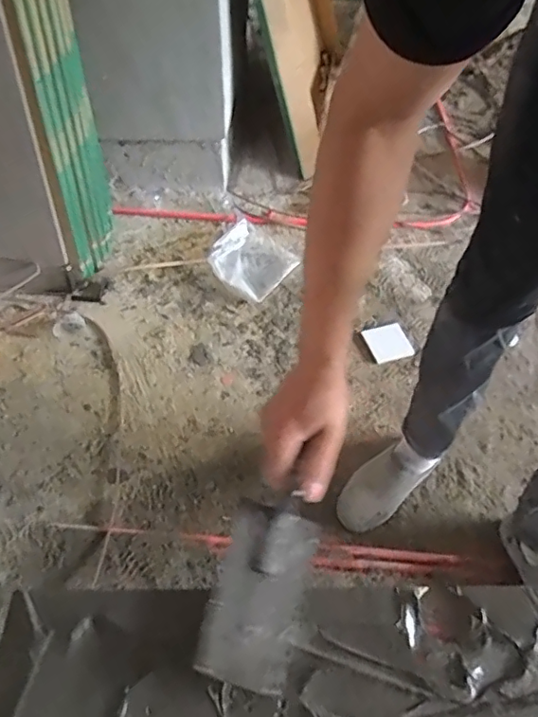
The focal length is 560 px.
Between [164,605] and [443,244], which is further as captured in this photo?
[443,244]

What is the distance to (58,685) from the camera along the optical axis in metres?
0.509

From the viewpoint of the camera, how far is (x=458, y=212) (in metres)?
1.796

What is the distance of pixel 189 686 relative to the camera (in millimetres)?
512

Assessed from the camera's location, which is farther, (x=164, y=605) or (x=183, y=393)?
(x=183, y=393)

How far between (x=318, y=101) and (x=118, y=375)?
1.565m

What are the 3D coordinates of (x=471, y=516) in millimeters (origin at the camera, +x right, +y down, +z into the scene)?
(404, 315, 1121)

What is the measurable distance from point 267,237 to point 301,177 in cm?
37.3

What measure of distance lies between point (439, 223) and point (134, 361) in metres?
1.097

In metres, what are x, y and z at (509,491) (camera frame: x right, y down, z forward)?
(0.496, 0.274, 1.160)

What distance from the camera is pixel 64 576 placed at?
0.993 metres

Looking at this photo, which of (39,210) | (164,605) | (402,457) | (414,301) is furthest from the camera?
(414,301)

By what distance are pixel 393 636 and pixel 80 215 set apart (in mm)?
1220

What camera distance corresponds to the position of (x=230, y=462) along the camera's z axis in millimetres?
1164

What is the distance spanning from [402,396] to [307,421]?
765 millimetres

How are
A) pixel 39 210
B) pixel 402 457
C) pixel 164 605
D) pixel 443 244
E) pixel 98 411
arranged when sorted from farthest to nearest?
pixel 443 244
pixel 39 210
pixel 98 411
pixel 402 457
pixel 164 605

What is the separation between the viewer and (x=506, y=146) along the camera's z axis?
2.283 ft

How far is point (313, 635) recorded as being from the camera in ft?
1.740

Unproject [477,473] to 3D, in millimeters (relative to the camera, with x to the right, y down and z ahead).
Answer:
(442, 242, 1188)

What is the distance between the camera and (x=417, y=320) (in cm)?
146.4

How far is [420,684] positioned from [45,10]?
1.297 m

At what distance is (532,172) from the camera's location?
0.701 meters
